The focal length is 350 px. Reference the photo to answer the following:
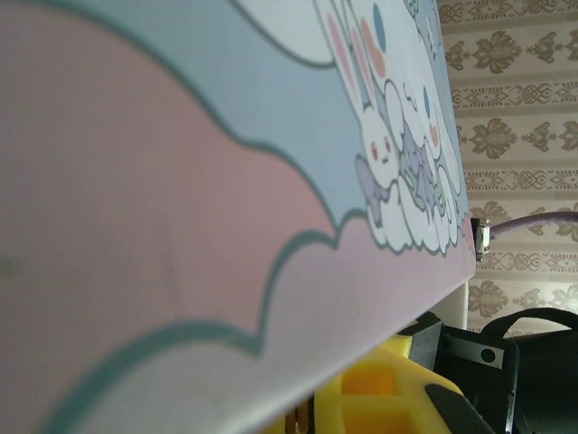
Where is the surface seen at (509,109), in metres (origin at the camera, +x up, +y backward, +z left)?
(0.181, -0.585, -0.365)

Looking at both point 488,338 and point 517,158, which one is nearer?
point 488,338

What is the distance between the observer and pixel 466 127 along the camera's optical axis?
603mm

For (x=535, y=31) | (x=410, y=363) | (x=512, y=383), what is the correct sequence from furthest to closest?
(x=535, y=31) → (x=512, y=383) → (x=410, y=363)

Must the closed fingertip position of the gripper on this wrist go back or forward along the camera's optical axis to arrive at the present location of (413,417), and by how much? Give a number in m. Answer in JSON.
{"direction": "back", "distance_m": 0.036}

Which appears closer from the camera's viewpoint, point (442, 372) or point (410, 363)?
point (410, 363)

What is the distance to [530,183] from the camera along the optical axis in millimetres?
589

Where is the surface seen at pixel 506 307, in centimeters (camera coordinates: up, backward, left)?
(-16.0, -61.9, -38.0)

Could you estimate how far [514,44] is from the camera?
0.573 metres

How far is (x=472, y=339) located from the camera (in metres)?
0.167

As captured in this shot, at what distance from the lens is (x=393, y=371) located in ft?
0.228

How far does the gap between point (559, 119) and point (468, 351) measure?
581 millimetres

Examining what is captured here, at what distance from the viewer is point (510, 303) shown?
61.6cm

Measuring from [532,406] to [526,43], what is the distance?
0.595 m

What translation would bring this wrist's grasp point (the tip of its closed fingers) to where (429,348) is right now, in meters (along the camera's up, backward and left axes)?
(-0.019, -0.050, -0.055)

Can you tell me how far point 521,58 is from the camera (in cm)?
57.3

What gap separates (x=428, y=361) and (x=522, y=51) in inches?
24.78

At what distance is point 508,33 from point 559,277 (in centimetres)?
41.7

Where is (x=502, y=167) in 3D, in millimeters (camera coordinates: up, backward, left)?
(85, -596, -360)

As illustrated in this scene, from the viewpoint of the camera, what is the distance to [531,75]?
57.2cm

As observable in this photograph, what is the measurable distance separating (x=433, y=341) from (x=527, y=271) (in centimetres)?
57.6

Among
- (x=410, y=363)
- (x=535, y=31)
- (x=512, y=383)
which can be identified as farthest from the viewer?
(x=535, y=31)

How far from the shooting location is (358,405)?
5.9cm

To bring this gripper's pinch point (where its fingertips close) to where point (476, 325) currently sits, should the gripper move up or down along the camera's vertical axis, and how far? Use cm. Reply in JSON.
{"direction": "down", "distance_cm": 16.2}

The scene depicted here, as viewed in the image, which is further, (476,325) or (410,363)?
(476,325)

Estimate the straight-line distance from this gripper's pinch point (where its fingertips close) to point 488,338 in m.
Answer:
0.120

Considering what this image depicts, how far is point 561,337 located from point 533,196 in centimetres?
47.3
